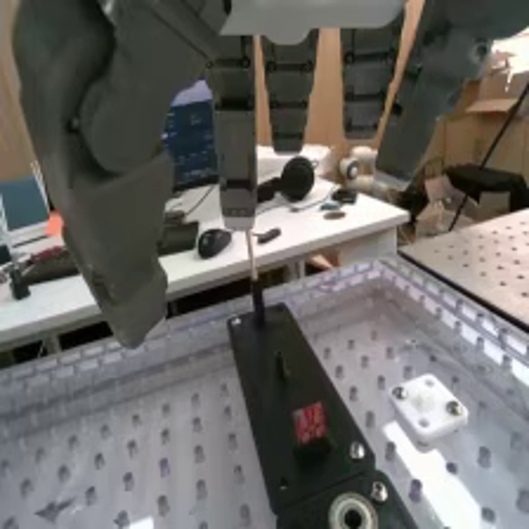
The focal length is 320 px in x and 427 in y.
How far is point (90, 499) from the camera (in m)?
0.220
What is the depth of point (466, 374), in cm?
25.8
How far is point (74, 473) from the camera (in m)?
0.239
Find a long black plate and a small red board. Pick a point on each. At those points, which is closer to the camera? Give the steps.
Long black plate: pixel (296, 390), depth ≈ 26.1 cm
Small red board: pixel (310, 421), depth ≈ 21.3 cm
Depths: 21.3 < 26.1
Closer to the camera: small red board
